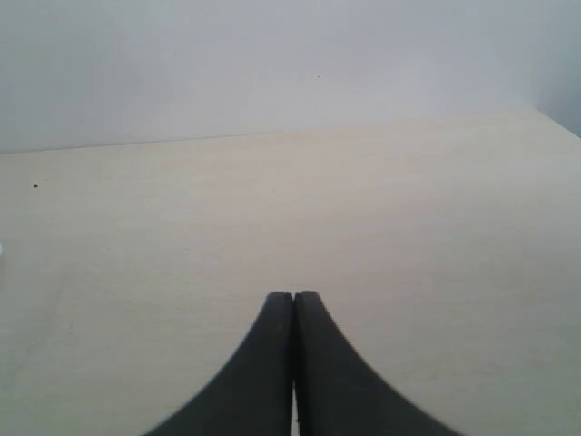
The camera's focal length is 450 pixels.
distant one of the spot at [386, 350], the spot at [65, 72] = spot at [65, 72]
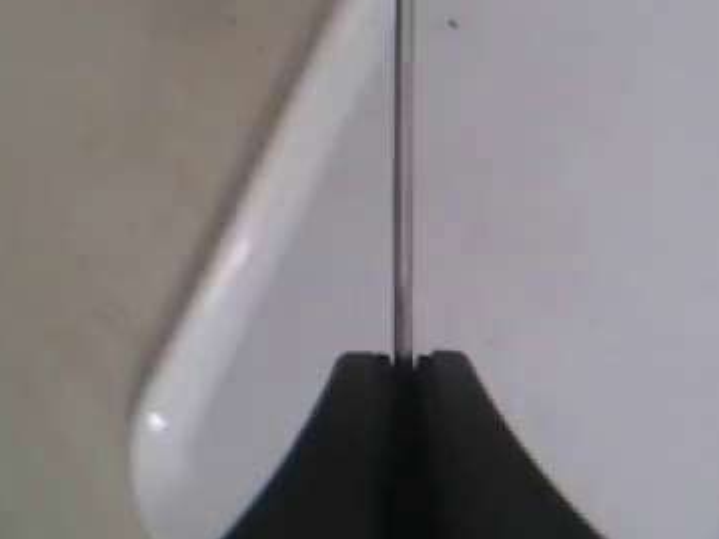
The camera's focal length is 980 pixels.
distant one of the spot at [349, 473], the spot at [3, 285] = spot at [3, 285]
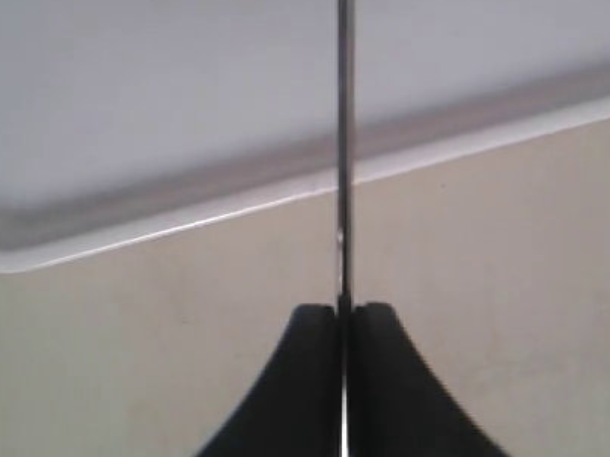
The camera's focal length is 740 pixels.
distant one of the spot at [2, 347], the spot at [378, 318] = spot at [2, 347]
